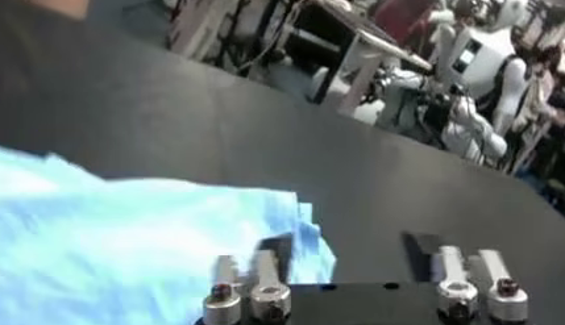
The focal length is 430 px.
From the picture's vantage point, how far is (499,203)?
64.6cm

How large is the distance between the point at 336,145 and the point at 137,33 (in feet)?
8.871

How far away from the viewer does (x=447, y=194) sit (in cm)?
57.9

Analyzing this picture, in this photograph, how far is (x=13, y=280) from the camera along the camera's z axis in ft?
0.720

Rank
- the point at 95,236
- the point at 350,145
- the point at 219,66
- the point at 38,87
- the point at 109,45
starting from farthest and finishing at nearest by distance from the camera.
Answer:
the point at 219,66
the point at 350,145
the point at 109,45
the point at 38,87
the point at 95,236

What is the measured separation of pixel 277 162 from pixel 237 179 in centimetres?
6.9

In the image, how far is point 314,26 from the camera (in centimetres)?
393.8

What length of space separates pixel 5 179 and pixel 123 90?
0.632 ft

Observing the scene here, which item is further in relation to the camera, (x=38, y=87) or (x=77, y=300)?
(x=38, y=87)

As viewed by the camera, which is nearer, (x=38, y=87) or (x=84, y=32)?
(x=38, y=87)

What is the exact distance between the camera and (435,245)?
44.1 cm

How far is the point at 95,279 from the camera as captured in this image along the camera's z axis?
232 mm

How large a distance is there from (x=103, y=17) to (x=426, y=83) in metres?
2.082

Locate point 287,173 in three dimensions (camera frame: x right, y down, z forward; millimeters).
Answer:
(7, 10, 439)

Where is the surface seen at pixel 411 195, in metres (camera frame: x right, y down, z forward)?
(0.160, 0.041, 0.522)

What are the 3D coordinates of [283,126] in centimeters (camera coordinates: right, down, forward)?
(0.3, -4.3, 52.7)

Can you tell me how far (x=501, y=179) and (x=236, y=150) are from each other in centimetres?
55.4

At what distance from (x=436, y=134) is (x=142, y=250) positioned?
2013 mm

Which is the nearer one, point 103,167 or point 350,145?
point 103,167

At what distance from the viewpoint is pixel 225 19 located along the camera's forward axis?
221.5 centimetres

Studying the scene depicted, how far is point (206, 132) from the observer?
0.435m

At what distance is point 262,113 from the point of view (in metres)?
0.531

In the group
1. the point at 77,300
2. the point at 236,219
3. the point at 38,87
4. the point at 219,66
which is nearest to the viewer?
the point at 77,300
